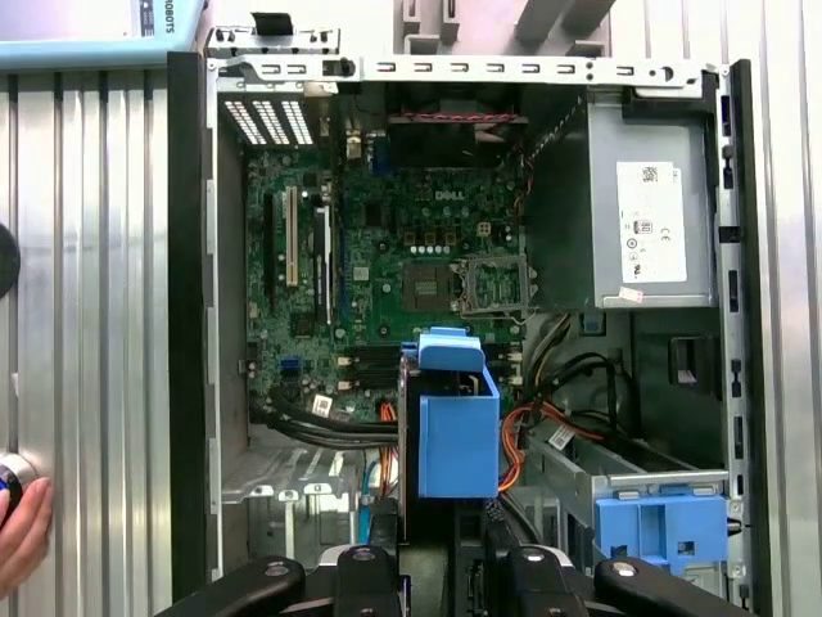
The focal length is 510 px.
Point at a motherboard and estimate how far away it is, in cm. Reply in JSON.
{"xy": [369, 253], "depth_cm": 45.4}
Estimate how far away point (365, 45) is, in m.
0.474
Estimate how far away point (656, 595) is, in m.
0.098
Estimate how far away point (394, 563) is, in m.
0.111
